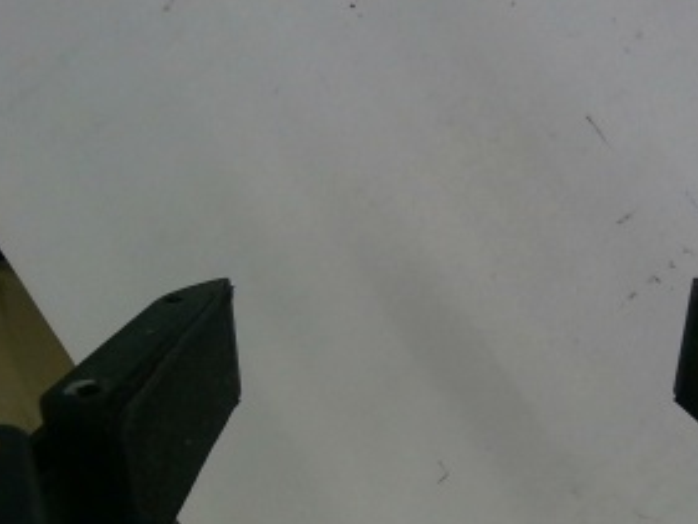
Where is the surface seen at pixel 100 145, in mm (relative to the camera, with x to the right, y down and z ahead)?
(-108, -51, 250)

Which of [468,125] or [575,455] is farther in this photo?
[468,125]

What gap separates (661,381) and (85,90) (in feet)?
0.91

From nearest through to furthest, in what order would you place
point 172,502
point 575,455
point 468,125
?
1. point 172,502
2. point 575,455
3. point 468,125

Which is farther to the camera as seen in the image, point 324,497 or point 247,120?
point 247,120

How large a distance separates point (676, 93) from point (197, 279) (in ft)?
0.72

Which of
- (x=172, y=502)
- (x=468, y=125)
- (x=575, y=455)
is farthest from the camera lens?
(x=468, y=125)

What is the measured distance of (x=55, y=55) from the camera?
0.847 ft

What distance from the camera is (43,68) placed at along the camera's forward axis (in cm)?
25.8

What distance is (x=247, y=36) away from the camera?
0.807ft

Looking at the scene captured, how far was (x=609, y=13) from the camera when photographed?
224 millimetres

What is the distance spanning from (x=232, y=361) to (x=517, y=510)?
16.3 cm

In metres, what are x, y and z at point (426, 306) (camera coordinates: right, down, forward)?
(0.032, 0.019, 0.222)

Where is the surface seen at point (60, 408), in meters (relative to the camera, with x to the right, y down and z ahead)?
(-0.032, 0.017, 0.064)

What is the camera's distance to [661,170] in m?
0.21

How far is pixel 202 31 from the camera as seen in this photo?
249 mm

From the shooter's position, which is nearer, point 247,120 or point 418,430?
point 418,430

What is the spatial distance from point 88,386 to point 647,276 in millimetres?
209

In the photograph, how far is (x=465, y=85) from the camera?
22.9cm

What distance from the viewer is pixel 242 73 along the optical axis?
0.24 metres

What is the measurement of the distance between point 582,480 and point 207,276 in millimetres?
176

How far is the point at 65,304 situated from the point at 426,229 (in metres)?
0.16

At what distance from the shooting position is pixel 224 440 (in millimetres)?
228
